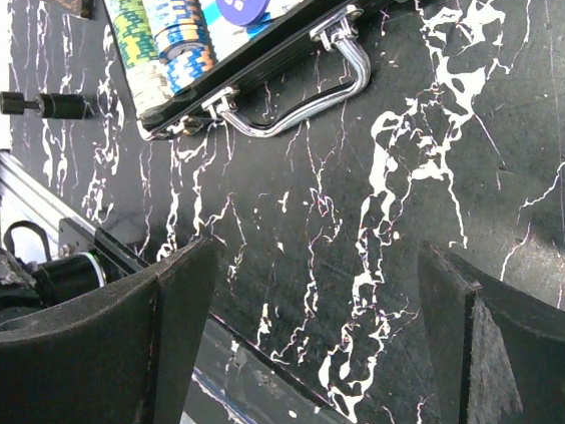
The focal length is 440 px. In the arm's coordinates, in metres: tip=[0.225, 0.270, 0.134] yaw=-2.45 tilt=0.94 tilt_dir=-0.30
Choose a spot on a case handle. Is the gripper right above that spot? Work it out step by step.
Case handle: at (334, 32)
Spot straight below the gripper: (448, 206)
Offset right in the image ≈ -0.052 m
Offset up in the image ≈ 0.095 m
Image right, in the arm's axes = (cos(yaw), sin(yaw)) = (cos(-2.45), sin(-2.45)) = (-0.770, -0.638)
Image up, in the arm's axes = (-sin(yaw), cos(yaw)) = (0.638, -0.770)
Move = offset right × image right + offset up × image up = -0.052 × (-0.770, -0.638) + 0.095 × (0.638, -0.770) = (0.101, -0.040) m
Target = tip + move = (0.225, 0.270) + (0.101, -0.040) = (0.326, 0.230) m
Distance to move = √(0.101² + (-0.040)²) = 0.109 m
Lined up (within 0.02 m)? 0.109 ≥ 0.02, so no
